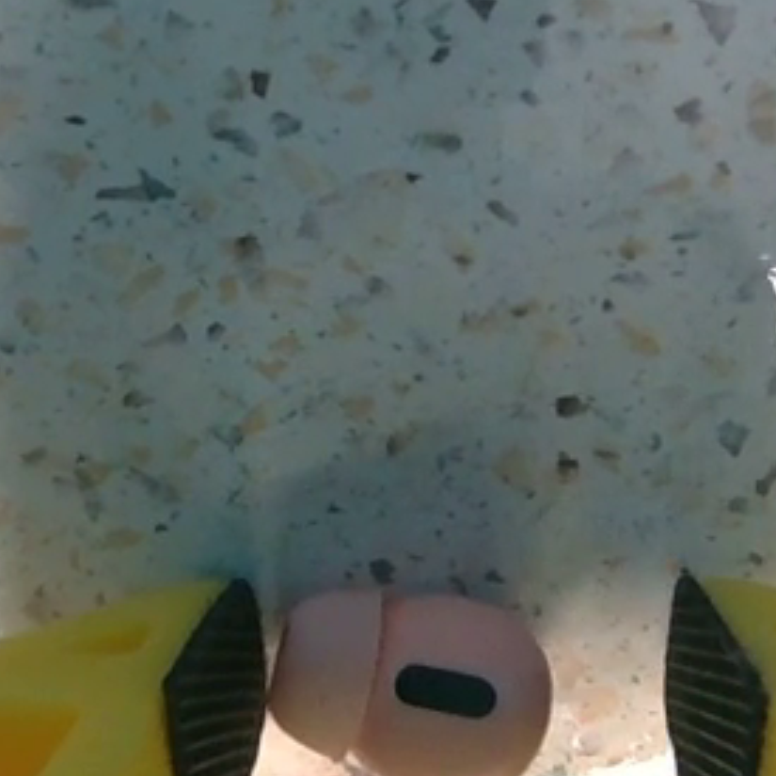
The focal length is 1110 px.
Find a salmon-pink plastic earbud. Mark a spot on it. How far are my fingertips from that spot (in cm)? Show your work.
Where the fingertips would meet: at (460, 636), depth ~ 9.3 cm
Salmon-pink plastic earbud: at (430, 687), depth ~ 8.5 cm
Forward = object depth - fingertip depth = 8.5 - 9.3 = -0.8 cm
Right of the fingertips ~ -0.2 cm
Down from the fingertips ~ 0.1 cm
Distance = sqrt(forward**2 + right**2 + down**2) = sqrt((-0.8)**2 + (-0.2)**2 + 0.1**2) = 0.8 cm
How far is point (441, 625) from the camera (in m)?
0.09
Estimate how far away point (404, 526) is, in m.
0.09
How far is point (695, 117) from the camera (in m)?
0.08
